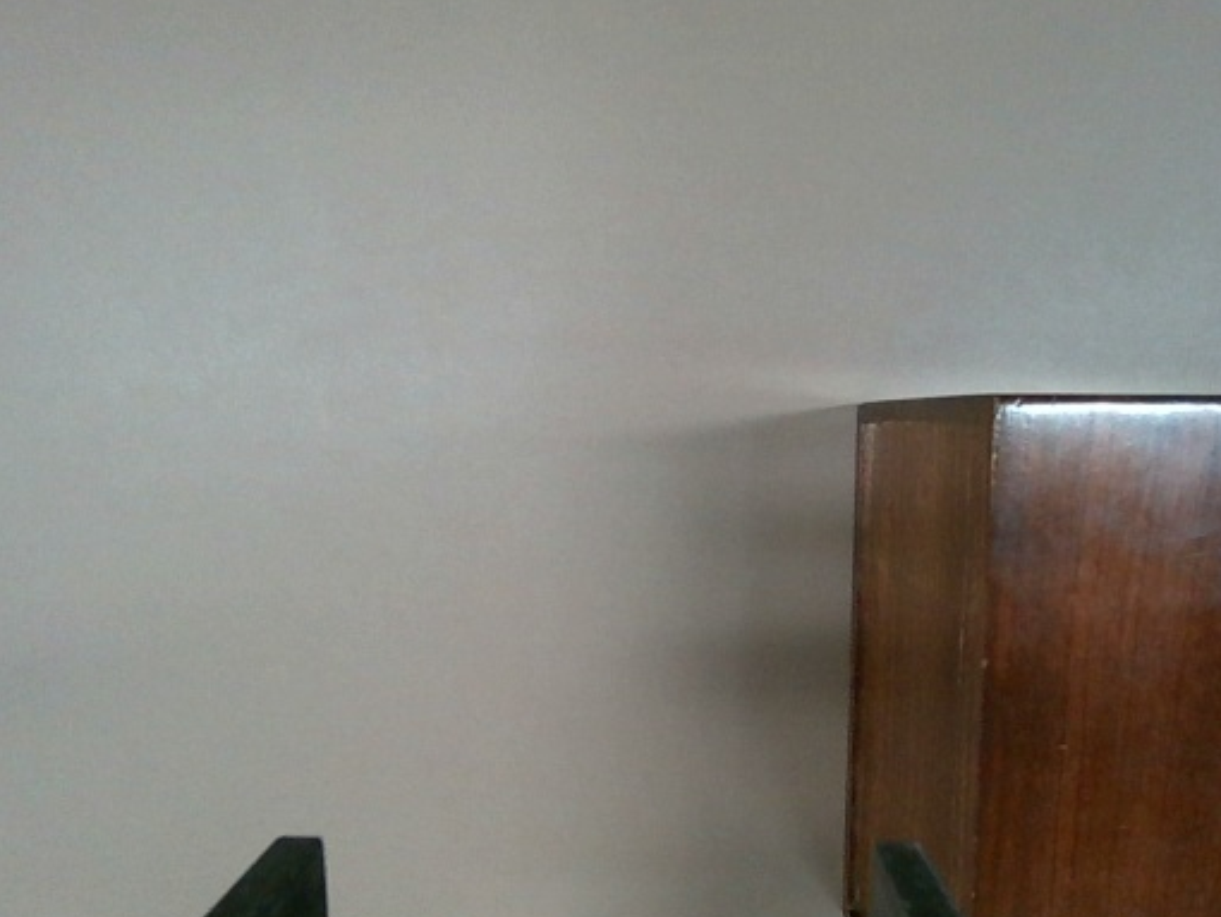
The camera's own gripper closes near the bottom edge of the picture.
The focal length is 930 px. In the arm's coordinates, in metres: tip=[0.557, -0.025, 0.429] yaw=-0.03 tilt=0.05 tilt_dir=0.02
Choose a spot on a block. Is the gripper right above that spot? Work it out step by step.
Block: at (1136, 623)
Spot straight below the gripper: (607, 579)
Error right in the image ≈ 0.227 m
Error up in the image ≈ 0.001 m
Image right, in the arm's axes = (cos(yaw), sin(yaw)) = (cos(-0.03), sin(-0.03)) = (1.000, -0.030)
Image up, in the arm's axes = (-sin(yaw), cos(yaw)) = (0.030, 1.000)
Move = error right × image right + error up × image up = 0.227 × (1.000, -0.030) + 0.001 × (0.030, 1.000) = (0.227, -0.006) m
Goal = tip + move = (0.557, -0.025) + (0.227, -0.006) = (0.784, -0.031) m
Length of the move = √(0.227² + (-0.006)²) = 0.227 m
Lined up (within 0.02 m)? 0.227 ≥ 0.02, so no
